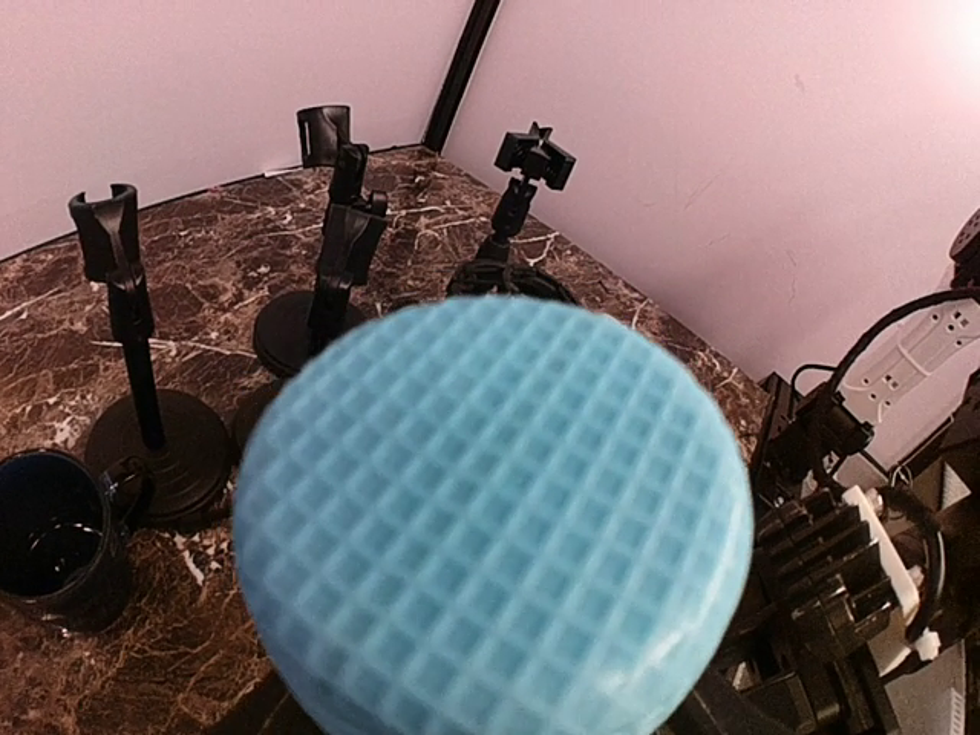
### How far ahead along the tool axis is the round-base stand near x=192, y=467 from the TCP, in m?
About 0.200m, forward only.

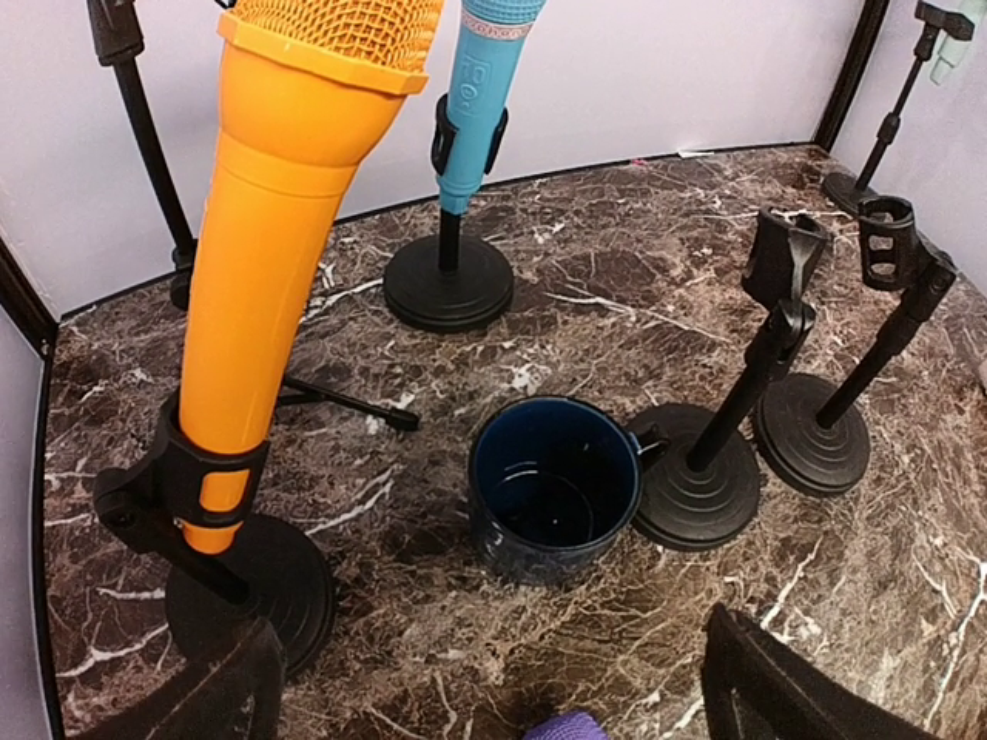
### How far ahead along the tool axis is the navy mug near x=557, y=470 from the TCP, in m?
About 0.209m, forward only.

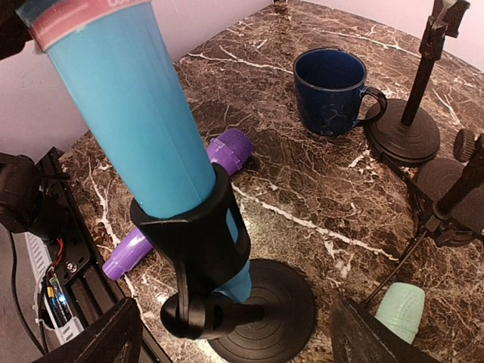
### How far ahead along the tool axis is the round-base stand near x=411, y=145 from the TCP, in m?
About 0.198m, forward only.

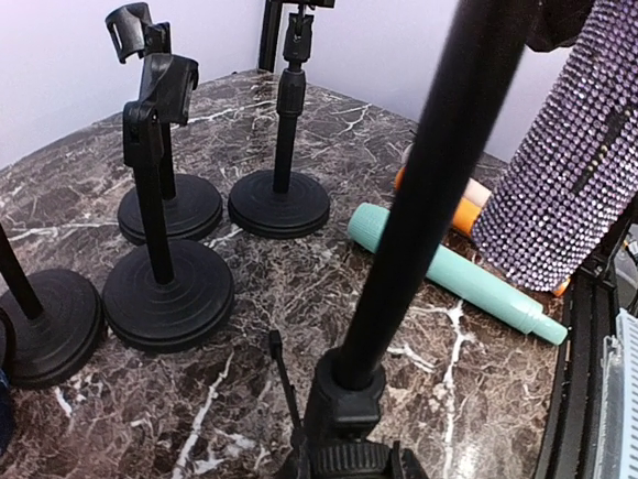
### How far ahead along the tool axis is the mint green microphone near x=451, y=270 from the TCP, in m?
About 0.241m, forward only.

